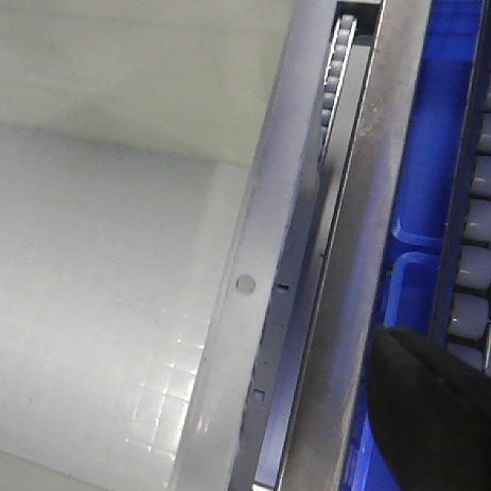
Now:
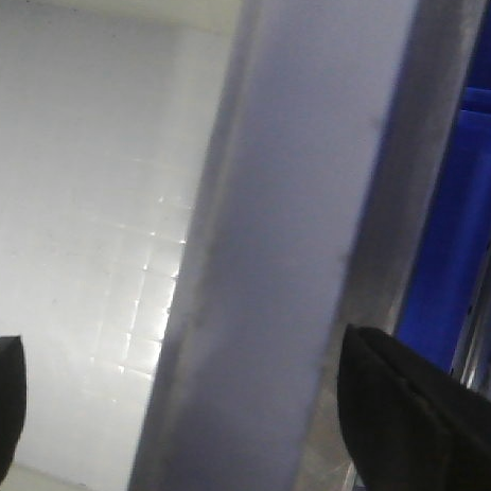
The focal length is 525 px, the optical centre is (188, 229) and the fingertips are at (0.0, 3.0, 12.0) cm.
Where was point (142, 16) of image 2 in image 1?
[192, 155]
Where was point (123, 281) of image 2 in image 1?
[169, 326]
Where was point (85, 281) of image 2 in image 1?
[140, 327]
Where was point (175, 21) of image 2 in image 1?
[213, 158]
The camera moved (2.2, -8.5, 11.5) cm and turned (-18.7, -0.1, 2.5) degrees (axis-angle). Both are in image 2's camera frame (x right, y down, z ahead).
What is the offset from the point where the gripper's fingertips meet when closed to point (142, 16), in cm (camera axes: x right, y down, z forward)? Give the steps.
Match in image 1: (192, 155)
Lens distortion: small
With the camera's turn undone = (192, 155) rotated by (18.7, 0.1, -2.5) degrees = (186, -35)
Disparity in y = -35 - 16 = -51 px
Pixels from centre = -35 - 229 = -264 px
Depth = (focal length * move down - pixels from centre * move ahead) / disparity = (525 * (-8.5) - (-264) * 11.5) / (-51) = (-4462.5 - (-3036)) / (-51) = -1426.5 / (-51) = 28.0 cm
Right of the camera = (x - centre x) * depth / focal length = (142 - 188) * 28.0 / 525 = -2.5 cm
Down from the camera = (y - centre y) * depth / focal length = (16 - 229) * 28.0 / 525 = -11.4 cm
From the fingertips = (right, down, depth) - fingertips = (-2.5, -11.4, 28.0) - (0.0, 3.0, 12.0) = (-2.5, -14.4, 16.0) cm
Is that point where the fingertips would close? no
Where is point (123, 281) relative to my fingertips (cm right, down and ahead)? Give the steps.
Match in image 1: (169, 326)
Lens distortion: small
With the camera's turn undone = (169, 326) rotated by (18.7, 0.1, -2.5) degrees = (171, 154)
Disparity in y = 154 - 281 = -127 px
Pixels from centre = 154 - 229 = -75 px
Depth = (focal length * move down - pixels from centre * move ahead) / disparity = (525 * (-8.5) - (-75) * 11.5) / (-127) = (-4462.5 - (-862.5)) / (-127) = -3600 / (-127) = 28.3 cm
Right of the camera = (x - centre x) * depth / focal length = (123 - 188) * 28.3 / 525 = -3.5 cm
Down from the camera = (y - centre y) * depth / focal length = (281 - 229) * 28.3 / 525 = 2.8 cm
From the fingertips = (right, down, depth) - fingertips = (-3.5, 2.8, 28.3) - (0.0, 3.0, 12.0) = (-3.5, -0.2, 16.3) cm
Is that point where the fingertips would close? no
